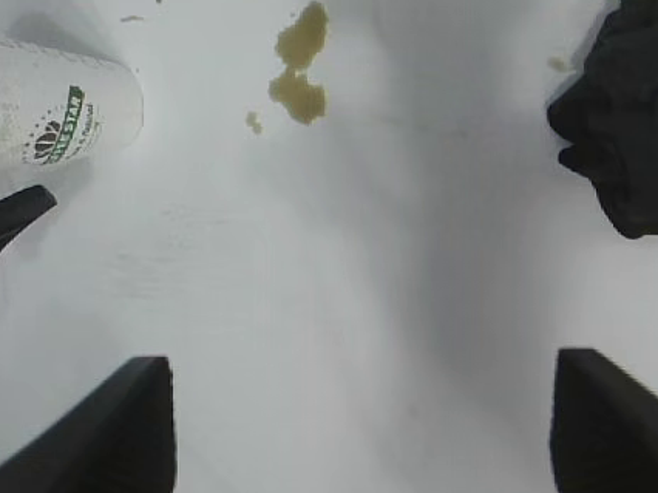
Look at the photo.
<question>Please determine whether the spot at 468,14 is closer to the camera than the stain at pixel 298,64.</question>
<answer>yes</answer>
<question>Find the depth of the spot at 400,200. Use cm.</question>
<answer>38.1cm</answer>
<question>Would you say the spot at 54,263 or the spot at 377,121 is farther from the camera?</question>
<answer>the spot at 54,263</answer>
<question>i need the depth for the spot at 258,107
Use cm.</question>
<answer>42.8cm</answer>
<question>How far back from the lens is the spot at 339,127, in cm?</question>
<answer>39.8cm</answer>
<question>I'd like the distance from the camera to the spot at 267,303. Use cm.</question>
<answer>43.7cm</answer>
